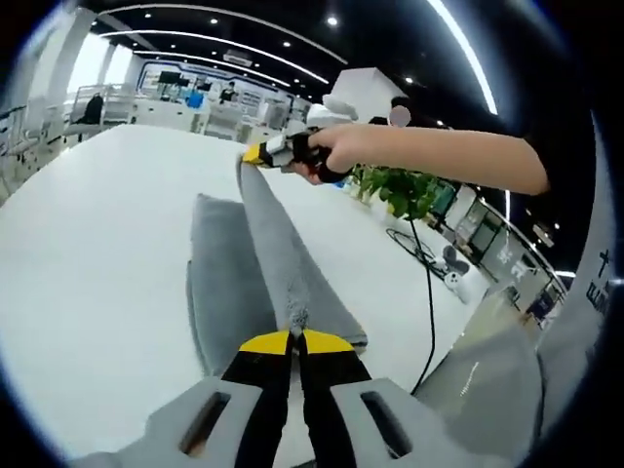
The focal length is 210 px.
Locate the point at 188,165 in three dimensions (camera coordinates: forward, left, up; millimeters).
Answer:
(486, 322, 199)

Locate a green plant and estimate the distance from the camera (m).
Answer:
[405,190], 0.732 m

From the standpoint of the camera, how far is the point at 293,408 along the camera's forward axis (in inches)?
5.57

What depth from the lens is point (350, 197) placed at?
94.9cm

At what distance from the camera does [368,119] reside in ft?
9.730

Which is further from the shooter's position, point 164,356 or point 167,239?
point 167,239

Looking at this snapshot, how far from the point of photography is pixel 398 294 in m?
0.393

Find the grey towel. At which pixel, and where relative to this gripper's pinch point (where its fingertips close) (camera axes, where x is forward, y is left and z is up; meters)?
[228,292], offset (0.102, 0.087, -0.016)

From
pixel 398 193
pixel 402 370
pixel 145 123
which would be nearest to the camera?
pixel 402 370

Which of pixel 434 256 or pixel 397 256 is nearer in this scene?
pixel 397 256

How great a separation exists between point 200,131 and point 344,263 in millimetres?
2697

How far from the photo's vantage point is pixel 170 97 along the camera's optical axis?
367.7cm

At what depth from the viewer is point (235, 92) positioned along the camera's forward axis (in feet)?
15.479

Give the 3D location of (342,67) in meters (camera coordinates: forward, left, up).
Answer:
(3.344, -0.836, 3.702)

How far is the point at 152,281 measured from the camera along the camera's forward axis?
18.2 centimetres

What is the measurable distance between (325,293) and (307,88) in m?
6.671

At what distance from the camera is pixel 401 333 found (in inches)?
11.51

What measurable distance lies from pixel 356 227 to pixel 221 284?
47.0 cm

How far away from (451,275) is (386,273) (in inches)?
14.22

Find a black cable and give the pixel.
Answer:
(431, 301)

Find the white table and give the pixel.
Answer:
(88, 253)
